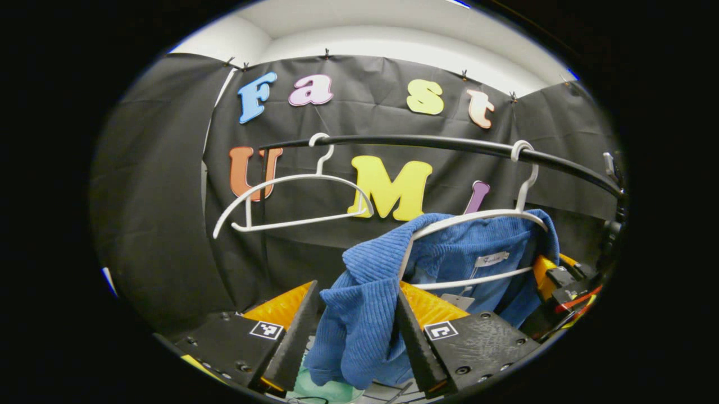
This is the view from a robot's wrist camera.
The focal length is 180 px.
In the real scene, the black rail at (427, 143) and the blue corduroy garment at (449, 247) are separated by 14.2 cm, point to point.
Measured from the camera, the farther of the black rail at (427, 143) and the blue corduroy garment at (449, 247) is the black rail.
In camera coordinates, point (361, 220) has a depth of 70.7 cm.
From the camera's viewpoint, the farther of point (479, 189) and point (229, 259) is point (229, 259).
The actual distance between point (229, 259) and point (272, 99) is close to 101.6 cm.
